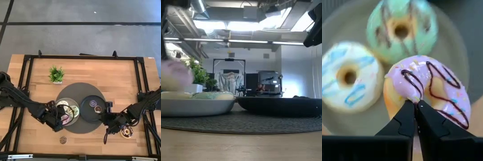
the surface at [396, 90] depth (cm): 11.0
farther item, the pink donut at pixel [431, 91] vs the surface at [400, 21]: surface at [400, 21]
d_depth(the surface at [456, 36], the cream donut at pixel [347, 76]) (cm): 3.6
